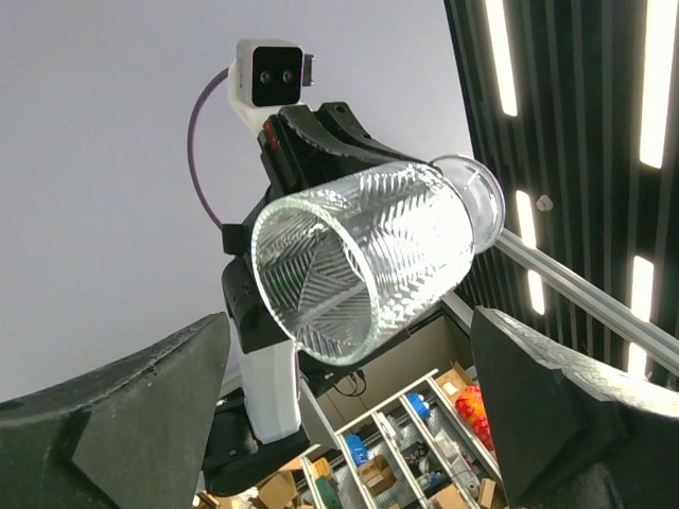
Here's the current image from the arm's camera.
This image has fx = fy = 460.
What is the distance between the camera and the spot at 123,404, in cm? 8.0
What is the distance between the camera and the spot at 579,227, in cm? 250.6
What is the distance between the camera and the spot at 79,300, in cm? 73.2
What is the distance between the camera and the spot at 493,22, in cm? 229.4
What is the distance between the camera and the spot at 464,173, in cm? 23.1
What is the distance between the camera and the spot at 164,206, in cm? 70.9
